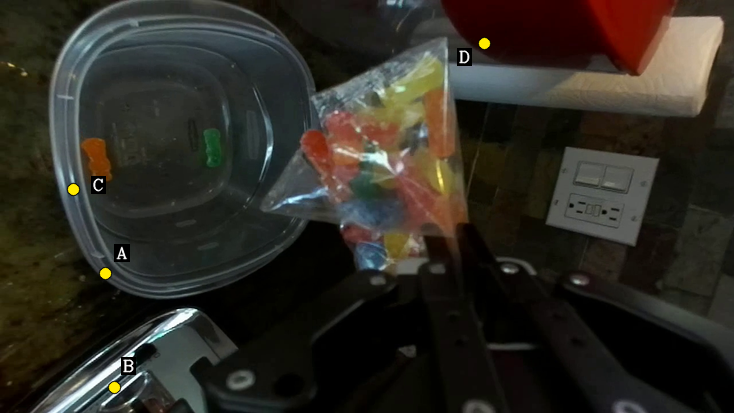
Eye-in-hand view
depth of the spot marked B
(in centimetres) around 26.7 centimeters
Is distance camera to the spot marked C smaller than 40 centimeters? yes
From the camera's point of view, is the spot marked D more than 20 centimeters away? yes
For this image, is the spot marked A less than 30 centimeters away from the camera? yes
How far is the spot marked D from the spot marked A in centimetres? around 25.9 centimeters
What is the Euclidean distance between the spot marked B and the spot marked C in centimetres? around 14.2 centimeters
